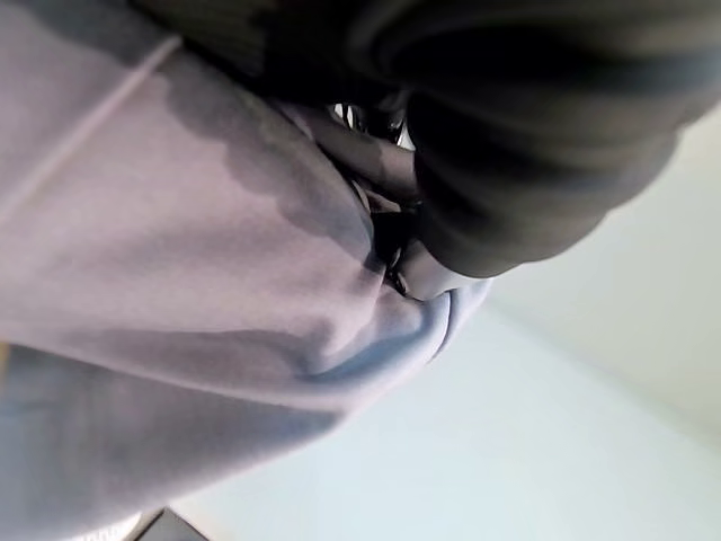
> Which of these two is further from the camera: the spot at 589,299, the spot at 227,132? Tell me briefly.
The spot at 589,299 is farther.
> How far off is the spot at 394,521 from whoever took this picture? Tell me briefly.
Around 57 cm.
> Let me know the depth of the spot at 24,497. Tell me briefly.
It's 7 cm away.
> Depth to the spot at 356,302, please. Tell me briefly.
The spot at 356,302 sits about 9 cm away.
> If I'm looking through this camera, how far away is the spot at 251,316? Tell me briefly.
Depth: 8 cm.
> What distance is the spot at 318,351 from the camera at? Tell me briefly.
That's 8 cm.
